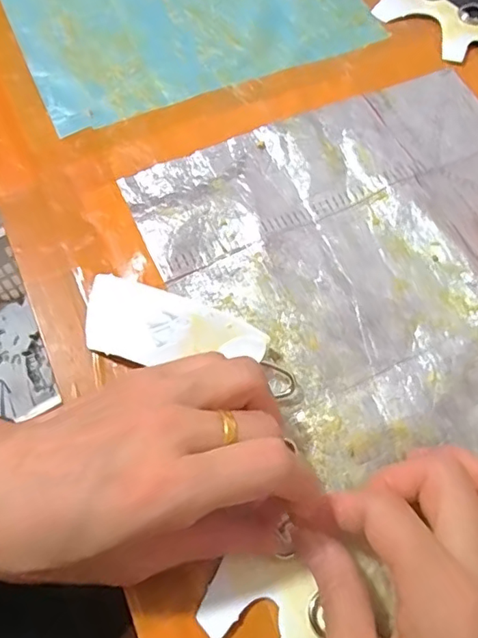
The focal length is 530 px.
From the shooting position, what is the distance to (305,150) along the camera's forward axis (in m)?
0.316

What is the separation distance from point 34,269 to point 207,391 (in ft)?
0.449

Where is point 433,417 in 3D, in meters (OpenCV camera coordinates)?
(0.095, 0.048, 0.257)

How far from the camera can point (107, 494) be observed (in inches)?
7.04

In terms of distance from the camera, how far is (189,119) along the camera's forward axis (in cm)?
31.9

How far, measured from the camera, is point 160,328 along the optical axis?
25.6cm

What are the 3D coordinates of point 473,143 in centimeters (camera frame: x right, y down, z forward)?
(14.8, -11.1, 32.5)

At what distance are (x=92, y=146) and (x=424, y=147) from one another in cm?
20.3

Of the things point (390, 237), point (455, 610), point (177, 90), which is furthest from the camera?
point (177, 90)

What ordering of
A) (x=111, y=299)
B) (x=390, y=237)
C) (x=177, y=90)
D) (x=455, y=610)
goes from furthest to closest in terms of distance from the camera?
(x=177, y=90)
(x=390, y=237)
(x=111, y=299)
(x=455, y=610)

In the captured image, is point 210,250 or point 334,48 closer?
point 210,250

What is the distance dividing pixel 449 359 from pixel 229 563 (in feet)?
0.476

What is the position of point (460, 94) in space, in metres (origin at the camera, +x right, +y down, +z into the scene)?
(0.148, -0.149, 0.342)

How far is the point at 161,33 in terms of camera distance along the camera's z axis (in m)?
0.348

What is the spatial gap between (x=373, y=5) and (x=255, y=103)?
0.435ft

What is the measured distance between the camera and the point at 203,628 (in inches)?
8.77

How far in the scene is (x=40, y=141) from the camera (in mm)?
310

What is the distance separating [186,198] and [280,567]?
0.632 feet

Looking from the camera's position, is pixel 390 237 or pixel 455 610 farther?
pixel 390 237

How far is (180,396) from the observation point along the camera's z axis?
8.07 inches

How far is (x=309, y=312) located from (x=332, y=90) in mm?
158

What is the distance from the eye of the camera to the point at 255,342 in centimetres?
25.6

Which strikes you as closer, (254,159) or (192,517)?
(192,517)
